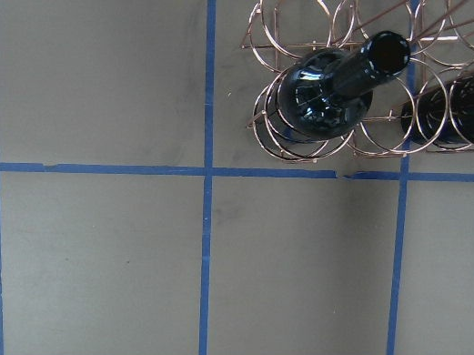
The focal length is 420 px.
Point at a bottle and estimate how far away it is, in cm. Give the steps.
Position in the image: (322, 97)
Endpoints: (329, 49), (352, 128)
Apparent size = sqrt((352 - 329)**2 + (128 - 49)**2) = 82 px
Physical size ~ 6.5 cm
Distance = focal length * physical size / apparent size = 420 * 6.5 / 82 = 33.3 cm
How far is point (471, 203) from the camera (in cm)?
51.9
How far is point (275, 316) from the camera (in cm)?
52.1
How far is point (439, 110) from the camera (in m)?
0.412
